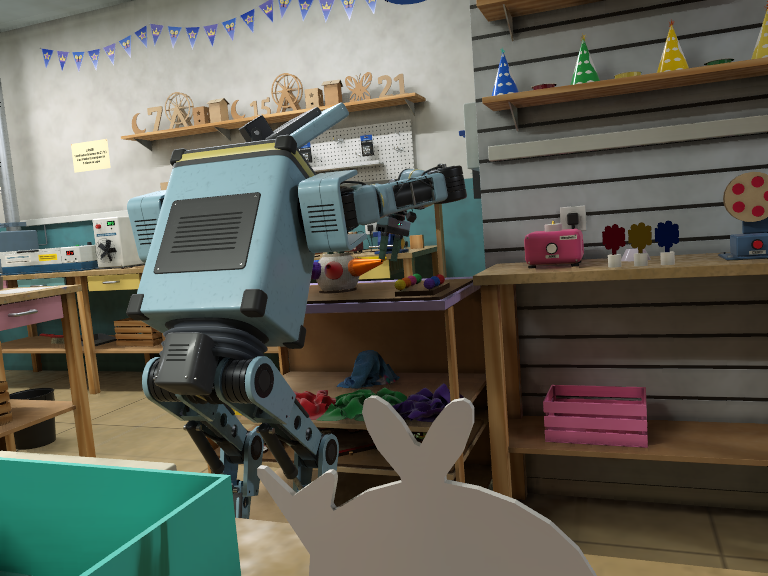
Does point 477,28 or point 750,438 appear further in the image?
point 477,28

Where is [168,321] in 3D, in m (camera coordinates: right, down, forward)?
(-0.492, 0.077, 1.465)

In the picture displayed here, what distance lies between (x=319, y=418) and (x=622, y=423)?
36.44 inches

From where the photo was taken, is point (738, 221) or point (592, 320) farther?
point (592, 320)

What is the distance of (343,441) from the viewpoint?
2.165 metres

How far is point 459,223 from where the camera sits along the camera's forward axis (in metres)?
4.024

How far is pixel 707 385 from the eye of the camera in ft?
6.886

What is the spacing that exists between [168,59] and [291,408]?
3.869m

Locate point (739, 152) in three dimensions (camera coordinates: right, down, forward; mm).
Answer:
(1100, -419, 1984)

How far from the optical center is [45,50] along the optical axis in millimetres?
4941

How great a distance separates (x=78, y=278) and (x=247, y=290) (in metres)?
3.445

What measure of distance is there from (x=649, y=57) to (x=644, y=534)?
150.2 cm

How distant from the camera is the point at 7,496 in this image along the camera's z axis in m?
0.359

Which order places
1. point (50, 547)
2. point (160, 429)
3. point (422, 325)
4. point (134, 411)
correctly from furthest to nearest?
point (134, 411) > point (160, 429) > point (422, 325) > point (50, 547)

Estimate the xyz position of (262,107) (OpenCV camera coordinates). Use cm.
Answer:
(-81.0, -120.3, 427.3)

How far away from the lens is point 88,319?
4373 mm

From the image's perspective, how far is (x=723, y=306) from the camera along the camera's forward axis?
6.737 feet

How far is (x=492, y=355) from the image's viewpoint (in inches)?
77.09

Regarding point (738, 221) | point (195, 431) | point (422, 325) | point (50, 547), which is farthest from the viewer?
point (422, 325)

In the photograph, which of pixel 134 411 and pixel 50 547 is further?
pixel 134 411

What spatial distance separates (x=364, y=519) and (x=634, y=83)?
1952mm

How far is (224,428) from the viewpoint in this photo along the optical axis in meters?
1.657

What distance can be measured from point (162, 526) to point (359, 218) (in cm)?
132.4
